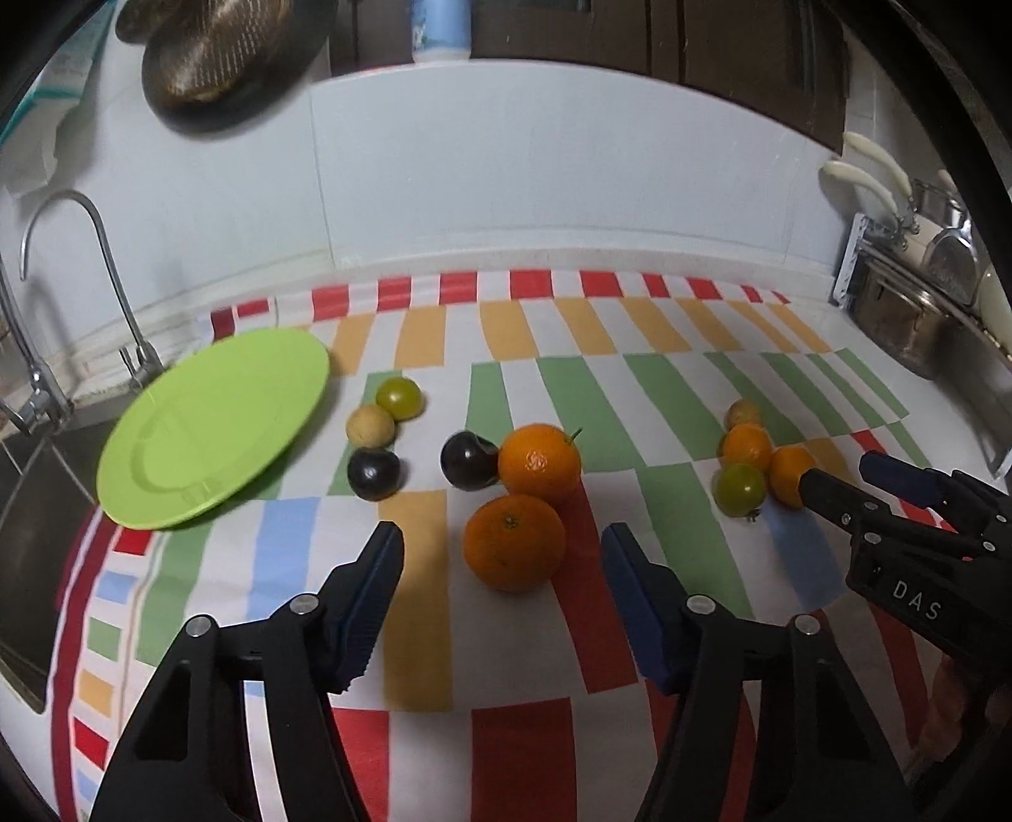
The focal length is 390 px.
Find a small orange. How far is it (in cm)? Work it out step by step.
Position in the image: (514, 537)
Opposite edges: (470, 568), (558, 517)
Apparent size = √((558 − 470)² + (568 − 517)²) = 102 px
True size ≈ 4.0 cm
Depth = focal length × true size / apparent size = 390 × 4.0 / 102 = 15.3 cm
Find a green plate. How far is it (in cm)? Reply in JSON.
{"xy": [215, 418], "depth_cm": 23.6}
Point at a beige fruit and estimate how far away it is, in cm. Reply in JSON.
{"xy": [370, 426], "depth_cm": 20.6}
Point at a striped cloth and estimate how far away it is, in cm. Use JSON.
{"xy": [490, 706], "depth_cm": 11.8}
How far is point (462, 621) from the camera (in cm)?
14.5
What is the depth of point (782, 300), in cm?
39.5
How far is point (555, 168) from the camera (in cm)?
32.3
